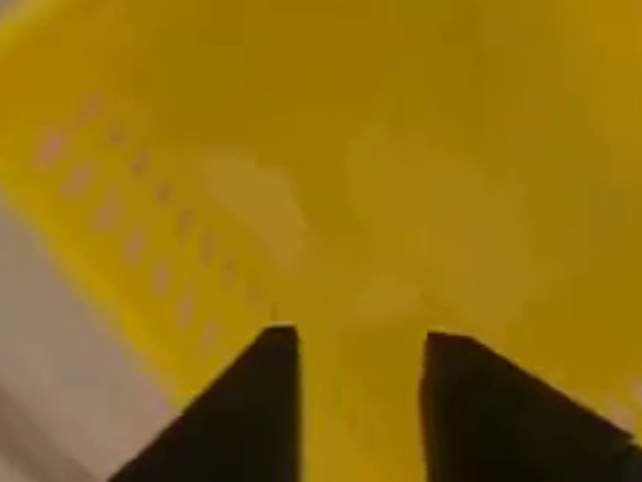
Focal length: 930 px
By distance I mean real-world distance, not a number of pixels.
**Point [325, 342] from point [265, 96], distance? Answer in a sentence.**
Point [325, 342] and point [265, 96] sit about 2.1 inches from each other.

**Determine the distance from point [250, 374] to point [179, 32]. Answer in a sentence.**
The segment joining point [250, 374] and point [179, 32] has a length of 4.0 inches.

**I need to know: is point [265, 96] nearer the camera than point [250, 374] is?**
no

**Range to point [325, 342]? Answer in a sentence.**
Point [325, 342] sits 7.6 inches from the camera.

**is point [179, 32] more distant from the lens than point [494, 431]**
yes

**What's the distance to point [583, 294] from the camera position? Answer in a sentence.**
The z-distance from the camera to point [583, 294] is 7.8 inches.

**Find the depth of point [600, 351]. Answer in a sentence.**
Point [600, 351] sits 7.9 inches from the camera.

